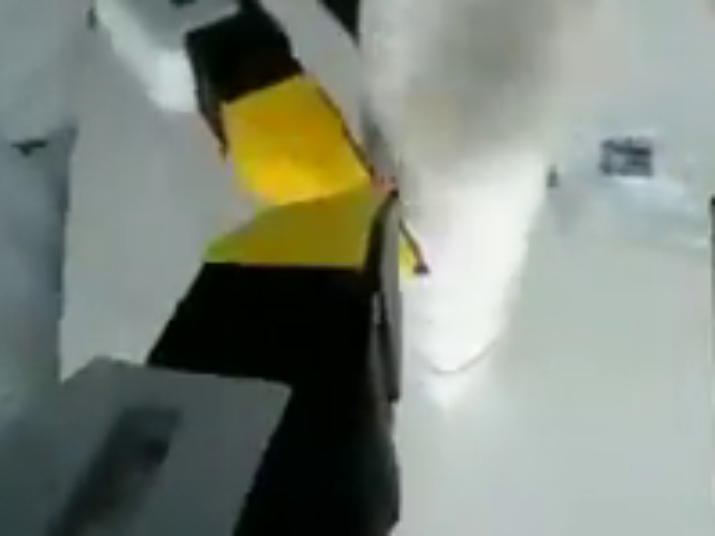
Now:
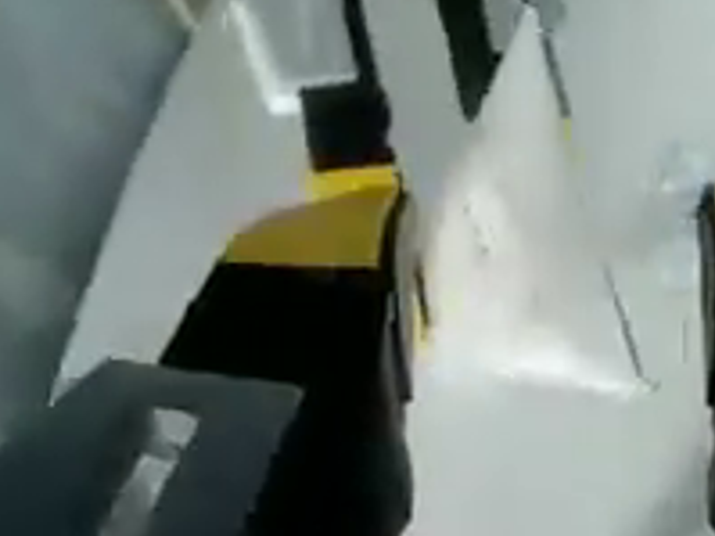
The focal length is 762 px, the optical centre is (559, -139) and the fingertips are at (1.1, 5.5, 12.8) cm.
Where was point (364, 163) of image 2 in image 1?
[273, 85]
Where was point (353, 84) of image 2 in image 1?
[236, 15]
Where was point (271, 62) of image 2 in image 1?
[148, 39]
